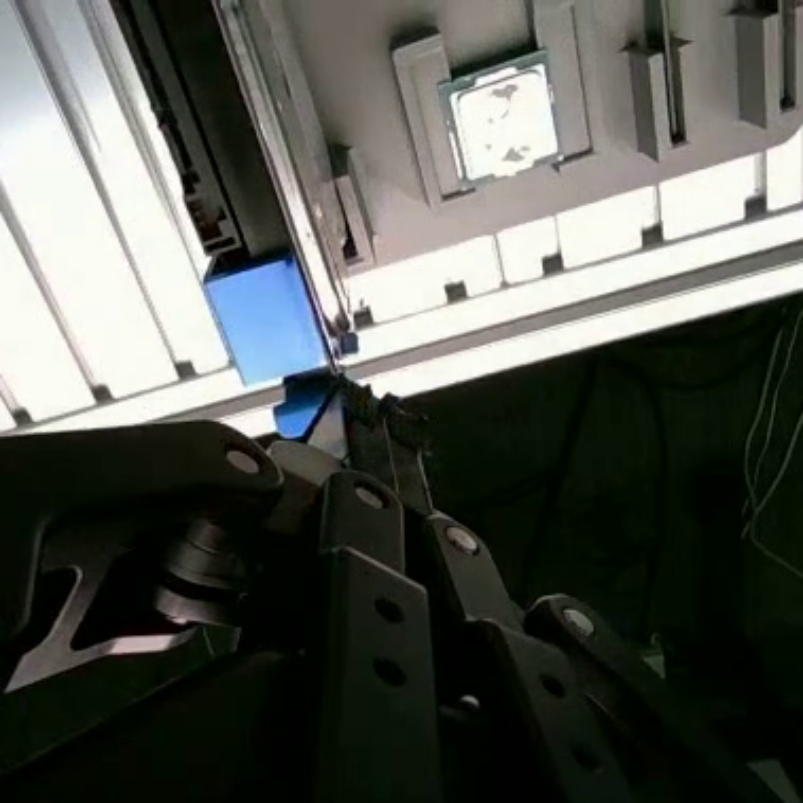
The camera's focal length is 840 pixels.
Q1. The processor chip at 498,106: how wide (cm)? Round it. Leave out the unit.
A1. 3

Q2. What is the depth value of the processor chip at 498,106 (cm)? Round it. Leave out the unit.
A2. 29

